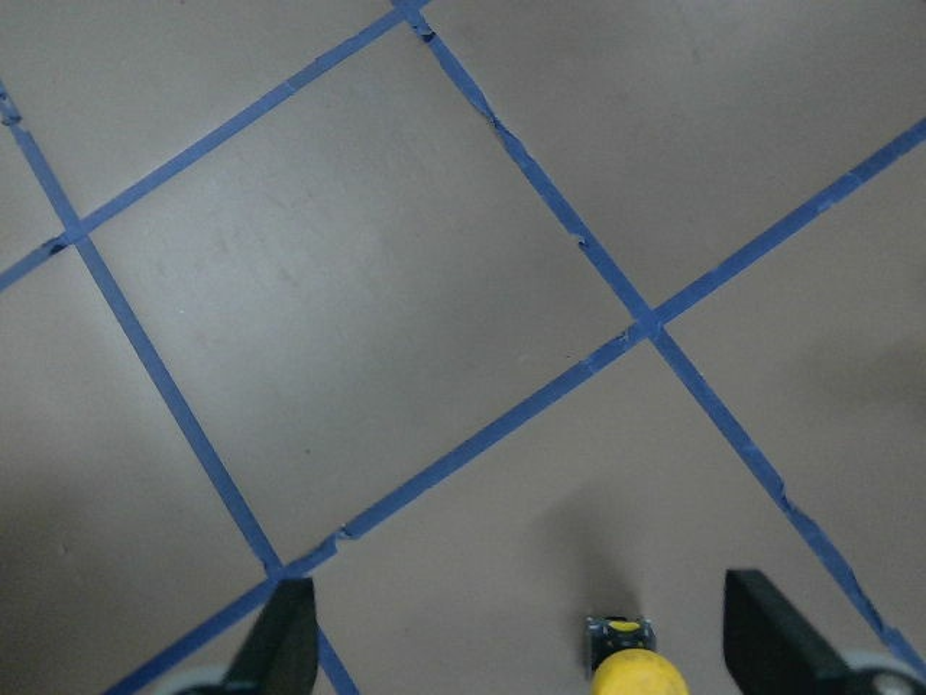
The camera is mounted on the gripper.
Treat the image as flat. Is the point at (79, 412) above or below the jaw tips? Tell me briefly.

In the image, the point at (79, 412) is above the jaw tips.

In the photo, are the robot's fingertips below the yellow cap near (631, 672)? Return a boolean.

False.

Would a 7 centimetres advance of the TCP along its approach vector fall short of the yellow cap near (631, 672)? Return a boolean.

true

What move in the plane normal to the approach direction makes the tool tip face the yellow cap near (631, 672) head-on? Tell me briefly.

Translate 6.6 centimetres right and 11.2 centimetres down.

